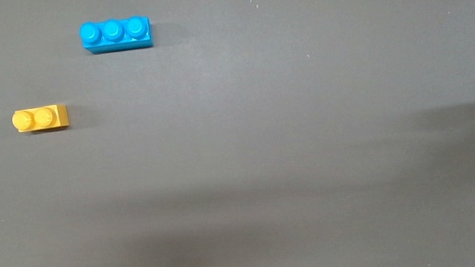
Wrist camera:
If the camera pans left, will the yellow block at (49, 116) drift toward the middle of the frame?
yes
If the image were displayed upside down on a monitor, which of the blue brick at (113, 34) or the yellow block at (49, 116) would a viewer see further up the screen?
the yellow block
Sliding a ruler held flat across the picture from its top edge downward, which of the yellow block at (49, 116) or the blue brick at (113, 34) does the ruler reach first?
the blue brick
